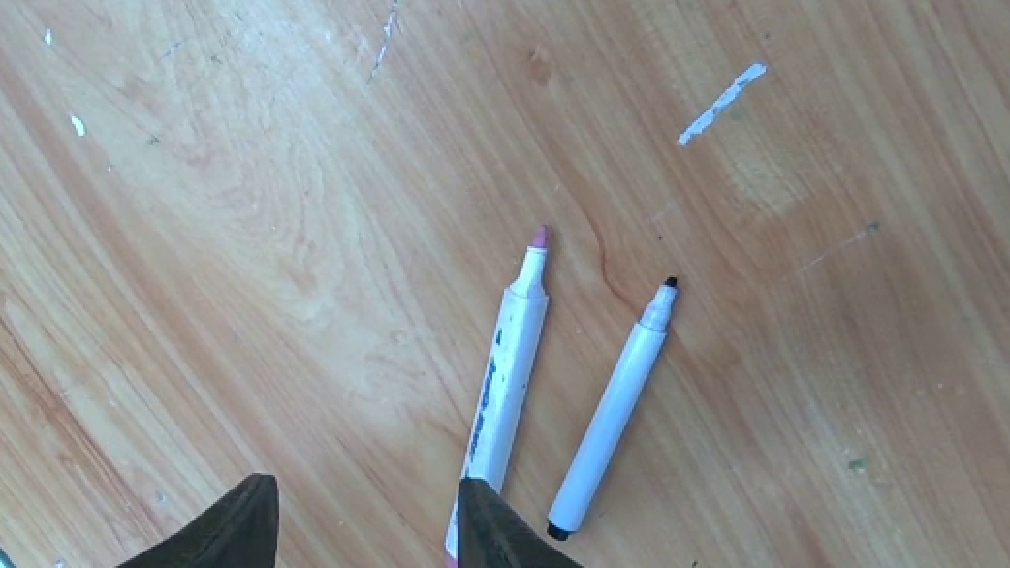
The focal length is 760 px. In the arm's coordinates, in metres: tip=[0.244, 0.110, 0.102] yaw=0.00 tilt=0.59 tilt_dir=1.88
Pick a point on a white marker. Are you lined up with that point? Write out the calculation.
White marker: pixel (642, 349)
Going straight down, the gripper lands at: (435, 375)
Offset right in the image ≈ 0.059 m
Offset up in the image ≈ 0.013 m
Image right, in the arm's axes = (cos(yaw), sin(yaw)) = (cos(0.00), sin(0.00)) = (1.000, 0.000)
Image up, in the arm's axes = (-sin(yaw), cos(yaw)) = (0.000, 1.000)
Move = offset right · image right + offset up · image up = 0.059 · (1.000, 0.000) + 0.013 · (0.000, 1.000) = (0.059, 0.013) m
Goal = tip + move = (0.244, 0.110) + (0.059, 0.013) = (0.303, 0.123) m
Length of the move = √(0.059² + 0.013²) = 0.060 m
Lined up (within 0.02 m)? 0.060 ≥ 0.02, so no
